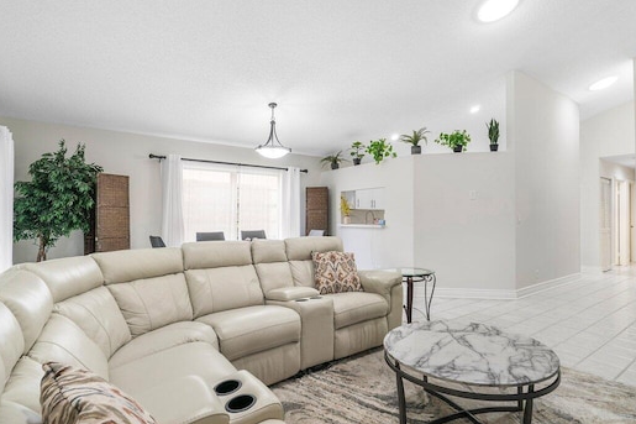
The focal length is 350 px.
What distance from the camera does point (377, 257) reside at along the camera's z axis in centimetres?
577

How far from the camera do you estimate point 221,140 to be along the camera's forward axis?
6315 mm

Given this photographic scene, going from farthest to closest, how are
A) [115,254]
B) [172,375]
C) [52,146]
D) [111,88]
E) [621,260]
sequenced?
[621,260], [52,146], [111,88], [115,254], [172,375]

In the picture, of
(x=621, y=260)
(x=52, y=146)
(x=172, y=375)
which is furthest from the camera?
(x=621, y=260)

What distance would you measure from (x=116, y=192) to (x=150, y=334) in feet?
11.2

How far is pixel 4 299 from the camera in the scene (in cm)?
131

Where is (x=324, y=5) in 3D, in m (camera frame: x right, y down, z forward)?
(0.07, -1.91, 3.23)

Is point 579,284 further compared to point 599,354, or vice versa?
point 579,284

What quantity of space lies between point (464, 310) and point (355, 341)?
203 centimetres

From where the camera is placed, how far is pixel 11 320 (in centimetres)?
121

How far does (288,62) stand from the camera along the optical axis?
4025mm

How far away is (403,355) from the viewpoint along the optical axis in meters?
1.83

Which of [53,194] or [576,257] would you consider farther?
[576,257]

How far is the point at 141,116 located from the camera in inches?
201

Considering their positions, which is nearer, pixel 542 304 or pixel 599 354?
pixel 599 354

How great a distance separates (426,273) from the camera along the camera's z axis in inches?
133

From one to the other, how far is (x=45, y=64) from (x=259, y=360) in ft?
11.9

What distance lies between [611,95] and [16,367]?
27.5 feet

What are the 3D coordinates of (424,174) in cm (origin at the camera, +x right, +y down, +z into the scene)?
(158, -55, 511)

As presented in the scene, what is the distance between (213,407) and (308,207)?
5.87 m

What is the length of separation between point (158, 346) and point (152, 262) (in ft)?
2.34

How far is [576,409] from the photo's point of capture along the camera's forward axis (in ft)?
6.61

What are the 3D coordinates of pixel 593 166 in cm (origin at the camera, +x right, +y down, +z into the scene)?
(559, -93, 678)
